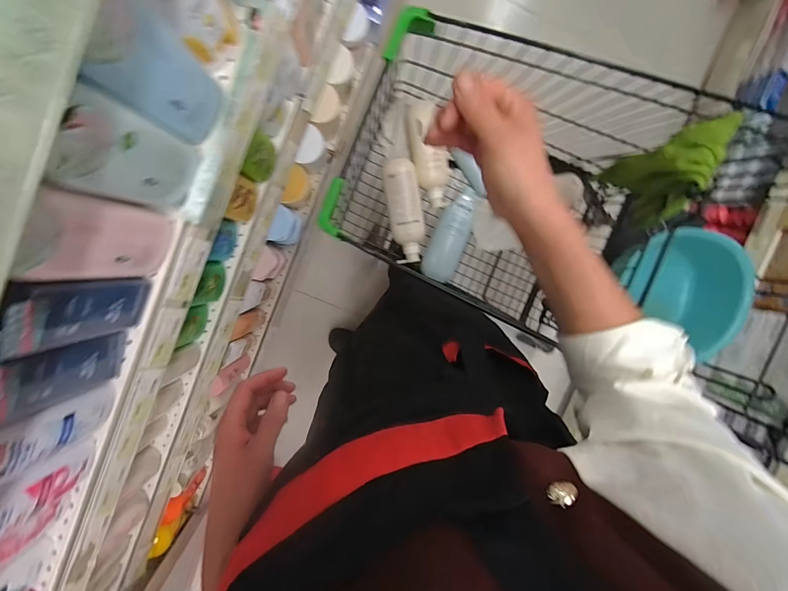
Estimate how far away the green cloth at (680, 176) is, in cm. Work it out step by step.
Edge pixels: (618, 188), (743, 113)
Physical size ≈ 21.4 cm
Size in the image = √((743 − 618)² + (188 − 113)²) = 146 px
Focal length ≈ 370 px
Depth = focal length × physical size ÷ size in the image = 370 × 21.4 ÷ 146 = 54.2 cm
